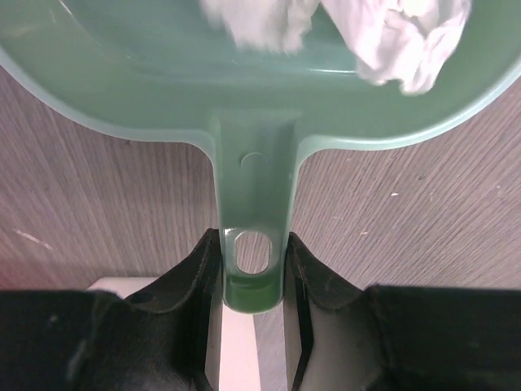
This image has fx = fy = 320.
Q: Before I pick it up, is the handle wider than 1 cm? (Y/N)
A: Y.
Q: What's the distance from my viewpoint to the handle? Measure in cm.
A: 10.6
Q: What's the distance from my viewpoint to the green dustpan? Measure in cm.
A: 10.5
